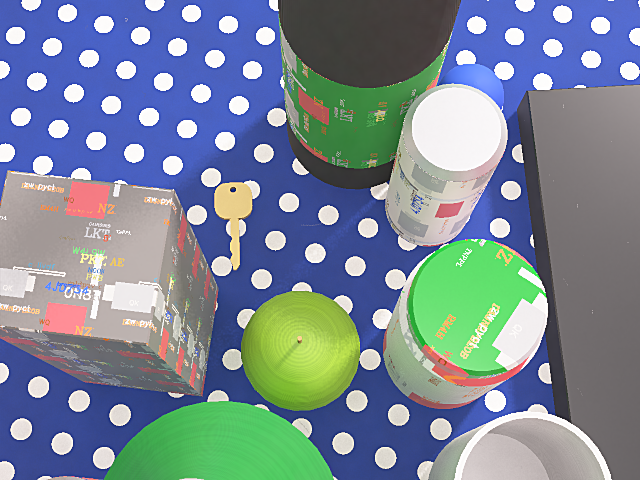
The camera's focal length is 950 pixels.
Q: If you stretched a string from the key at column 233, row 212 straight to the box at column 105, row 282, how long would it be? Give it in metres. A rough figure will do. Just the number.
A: 0.21
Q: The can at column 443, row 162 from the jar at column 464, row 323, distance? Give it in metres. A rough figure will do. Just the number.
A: 0.08
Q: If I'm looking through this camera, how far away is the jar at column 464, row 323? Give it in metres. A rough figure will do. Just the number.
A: 0.45
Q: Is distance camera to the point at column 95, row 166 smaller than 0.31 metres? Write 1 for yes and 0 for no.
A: 0
